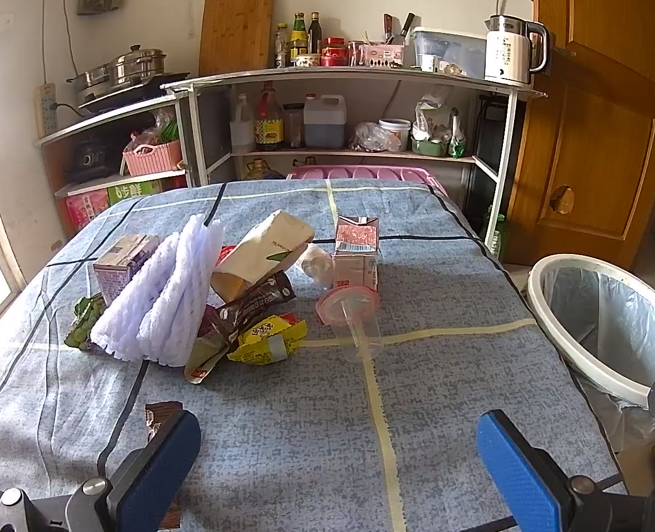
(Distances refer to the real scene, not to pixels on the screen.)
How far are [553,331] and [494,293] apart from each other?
0.066m

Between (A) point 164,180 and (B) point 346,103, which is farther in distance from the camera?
(B) point 346,103

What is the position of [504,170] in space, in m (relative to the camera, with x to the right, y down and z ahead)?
(0.570, -0.331, 0.986)

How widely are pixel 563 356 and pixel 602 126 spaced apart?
1.269 m

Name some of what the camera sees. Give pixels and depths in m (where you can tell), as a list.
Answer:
- small brown wrapper (160, 418)
- blue-grey checked cloth-covered table (288, 454): 0.167 m
- white kettle (511, 50): 0.755 m

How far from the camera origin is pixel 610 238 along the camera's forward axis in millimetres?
1144

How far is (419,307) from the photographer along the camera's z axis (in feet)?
0.899

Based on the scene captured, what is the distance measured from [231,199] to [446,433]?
442 millimetres

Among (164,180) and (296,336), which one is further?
(164,180)

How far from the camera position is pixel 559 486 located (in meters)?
0.054

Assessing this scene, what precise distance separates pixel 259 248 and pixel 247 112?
45.76 inches

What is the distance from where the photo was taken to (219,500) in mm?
141

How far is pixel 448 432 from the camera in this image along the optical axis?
17.3cm

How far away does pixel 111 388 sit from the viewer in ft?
0.677

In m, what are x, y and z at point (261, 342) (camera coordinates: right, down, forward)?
(-0.042, 0.047, 0.209)

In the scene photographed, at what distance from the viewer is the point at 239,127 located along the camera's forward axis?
1.242 m

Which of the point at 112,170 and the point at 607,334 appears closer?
the point at 607,334

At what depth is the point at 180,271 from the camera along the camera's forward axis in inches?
8.31
